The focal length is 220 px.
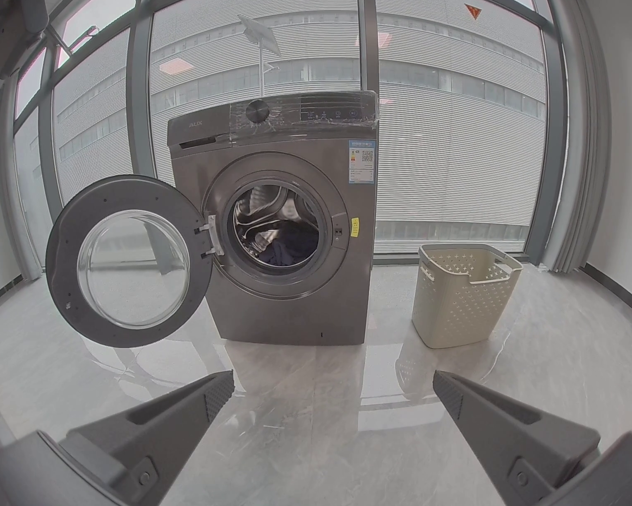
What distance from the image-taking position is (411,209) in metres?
1.32

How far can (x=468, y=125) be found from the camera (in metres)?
1.06

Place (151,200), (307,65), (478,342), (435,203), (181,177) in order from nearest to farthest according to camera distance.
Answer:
(151,200) → (181,177) → (478,342) → (307,65) → (435,203)

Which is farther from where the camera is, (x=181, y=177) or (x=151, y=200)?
(x=181, y=177)

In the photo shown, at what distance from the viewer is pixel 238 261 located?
677mm

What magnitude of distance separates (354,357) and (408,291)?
0.55 metres

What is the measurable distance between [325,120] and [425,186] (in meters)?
1.03

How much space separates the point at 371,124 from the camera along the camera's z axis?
47.5 centimetres

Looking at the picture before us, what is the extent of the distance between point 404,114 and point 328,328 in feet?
4.00

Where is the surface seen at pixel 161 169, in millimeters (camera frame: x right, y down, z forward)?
(-1097, -594, 1293)

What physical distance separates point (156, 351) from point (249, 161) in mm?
873

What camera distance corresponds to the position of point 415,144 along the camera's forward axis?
1.14 metres

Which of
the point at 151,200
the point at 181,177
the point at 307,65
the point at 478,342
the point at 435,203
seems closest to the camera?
the point at 151,200

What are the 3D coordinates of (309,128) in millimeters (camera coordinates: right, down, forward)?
(-19, -308, 494)

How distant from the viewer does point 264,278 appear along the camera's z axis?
690 millimetres

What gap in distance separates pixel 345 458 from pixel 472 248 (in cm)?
91.6

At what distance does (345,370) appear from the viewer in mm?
690

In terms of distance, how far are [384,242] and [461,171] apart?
2.367ft

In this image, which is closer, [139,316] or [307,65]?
[139,316]

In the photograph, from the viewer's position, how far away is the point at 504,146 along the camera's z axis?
1080 millimetres

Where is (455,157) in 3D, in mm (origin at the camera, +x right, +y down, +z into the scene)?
(880, -624, 1151)

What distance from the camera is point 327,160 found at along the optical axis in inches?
20.74
